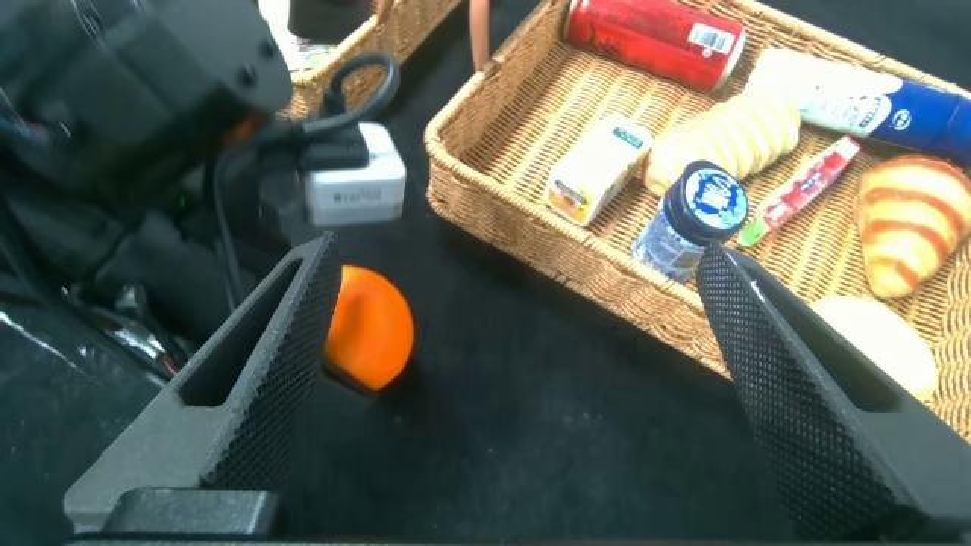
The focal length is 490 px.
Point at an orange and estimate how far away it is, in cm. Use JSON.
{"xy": [367, 325], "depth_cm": 26.5}
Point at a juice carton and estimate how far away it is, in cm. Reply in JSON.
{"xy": [600, 167], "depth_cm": 35.7}
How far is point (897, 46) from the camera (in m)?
0.514
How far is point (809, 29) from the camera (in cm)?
42.0
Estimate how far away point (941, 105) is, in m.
0.383
